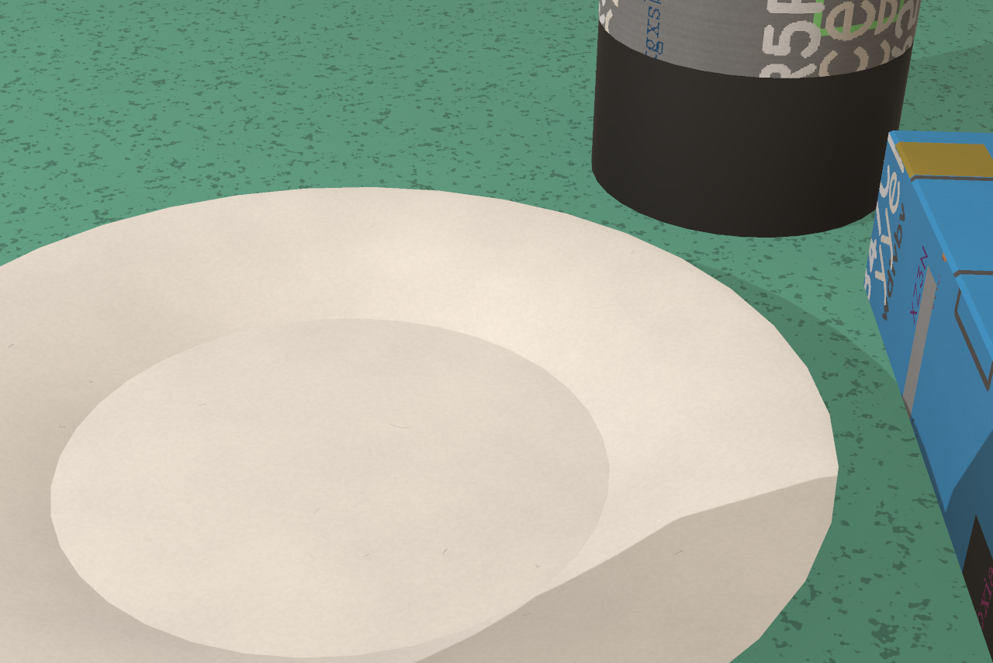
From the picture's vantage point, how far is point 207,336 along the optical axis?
0.294 meters

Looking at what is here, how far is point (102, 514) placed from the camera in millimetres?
247

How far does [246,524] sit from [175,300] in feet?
0.229

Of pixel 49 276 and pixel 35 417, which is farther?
pixel 49 276

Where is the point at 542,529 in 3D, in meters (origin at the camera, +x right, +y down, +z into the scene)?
(0.008, 0.033, 0.245)

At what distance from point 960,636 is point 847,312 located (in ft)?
0.327

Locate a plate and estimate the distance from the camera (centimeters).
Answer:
(394, 441), 26.6 centimeters

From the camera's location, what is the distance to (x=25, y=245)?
1.101ft

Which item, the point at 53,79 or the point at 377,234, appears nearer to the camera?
the point at 377,234

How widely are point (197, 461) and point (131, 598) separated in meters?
0.036

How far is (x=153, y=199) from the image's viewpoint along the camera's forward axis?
35.6 cm

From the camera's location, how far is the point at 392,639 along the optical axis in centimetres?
22.2

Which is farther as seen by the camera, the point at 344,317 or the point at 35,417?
the point at 344,317

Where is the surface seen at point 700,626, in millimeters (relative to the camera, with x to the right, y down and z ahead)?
(29, 43, 210)

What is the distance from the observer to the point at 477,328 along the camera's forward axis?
0.298 meters

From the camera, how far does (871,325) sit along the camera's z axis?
31.0 cm

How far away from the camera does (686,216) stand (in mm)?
346

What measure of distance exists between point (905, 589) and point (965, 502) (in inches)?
0.69
